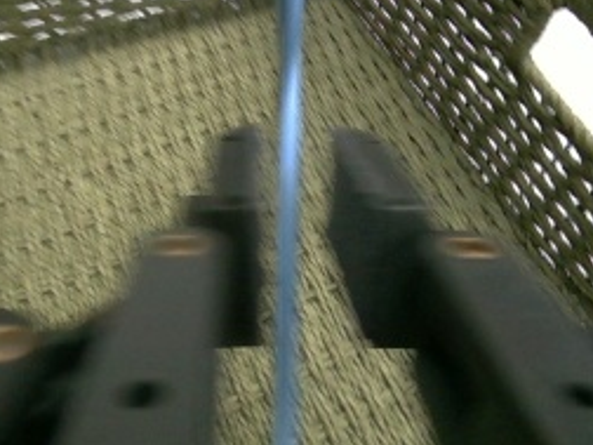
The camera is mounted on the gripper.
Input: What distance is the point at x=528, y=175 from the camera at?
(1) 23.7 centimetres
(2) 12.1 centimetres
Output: (1)
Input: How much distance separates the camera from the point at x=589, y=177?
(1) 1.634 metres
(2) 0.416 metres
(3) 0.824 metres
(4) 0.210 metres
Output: (4)
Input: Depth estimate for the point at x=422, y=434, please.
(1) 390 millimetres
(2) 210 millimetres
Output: (2)
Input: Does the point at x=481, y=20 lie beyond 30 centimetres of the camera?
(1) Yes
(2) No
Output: (2)
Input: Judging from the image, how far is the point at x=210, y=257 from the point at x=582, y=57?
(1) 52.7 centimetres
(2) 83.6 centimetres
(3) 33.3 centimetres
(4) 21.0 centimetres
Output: (3)
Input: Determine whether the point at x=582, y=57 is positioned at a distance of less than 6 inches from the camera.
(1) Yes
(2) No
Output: (2)
